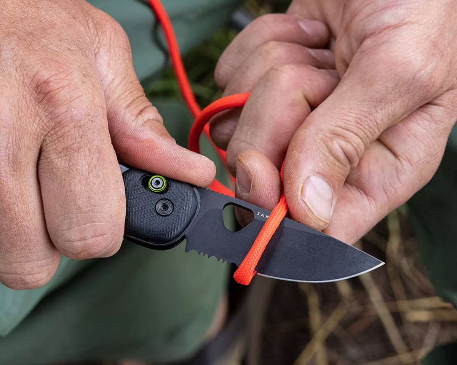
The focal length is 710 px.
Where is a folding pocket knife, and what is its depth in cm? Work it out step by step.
Pixel: (212, 238)
Edges: (128, 200), (380, 265)
Size in the image = sqrt((380 - 128)^2 + (265 - 200)^2) = 260 px
Actual size ≈ 8.3 cm
Distance from the camera = focal length * actual size / size in the image = 710 * 8.3 / 260 = 22.7 cm
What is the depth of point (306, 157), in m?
0.228
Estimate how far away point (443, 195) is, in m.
0.302
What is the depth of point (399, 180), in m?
0.251
